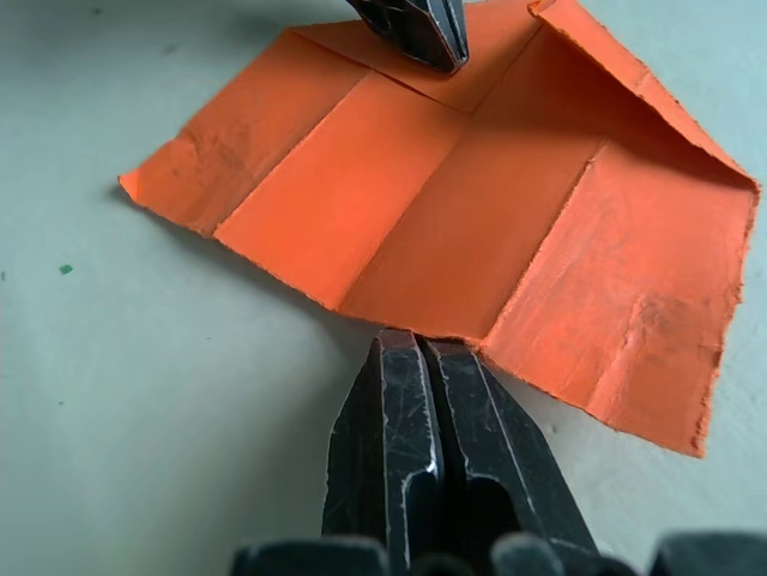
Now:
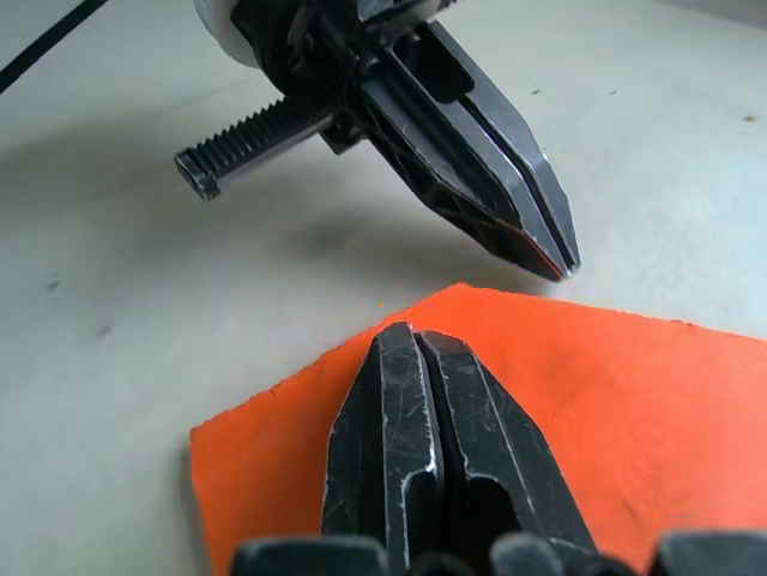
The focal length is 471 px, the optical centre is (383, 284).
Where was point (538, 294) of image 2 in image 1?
moved
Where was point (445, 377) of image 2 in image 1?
on the gripper
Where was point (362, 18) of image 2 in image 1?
out of view
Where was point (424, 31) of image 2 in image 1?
out of view
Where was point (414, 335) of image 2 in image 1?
on the gripper
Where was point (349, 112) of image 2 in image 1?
out of view
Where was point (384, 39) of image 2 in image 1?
out of view
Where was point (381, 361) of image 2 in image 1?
on the gripper
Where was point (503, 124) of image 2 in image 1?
out of view
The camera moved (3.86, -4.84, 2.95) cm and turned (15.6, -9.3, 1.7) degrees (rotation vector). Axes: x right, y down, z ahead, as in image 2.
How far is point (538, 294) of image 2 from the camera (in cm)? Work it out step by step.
Same point in image 1: it moved, so can't triangulate
Estimated depth ~ 13.1 cm
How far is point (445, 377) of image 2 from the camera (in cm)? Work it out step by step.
Same point in image 1: it moves with the camera, so can't triangulate
Estimated depth ~ 7.4 cm
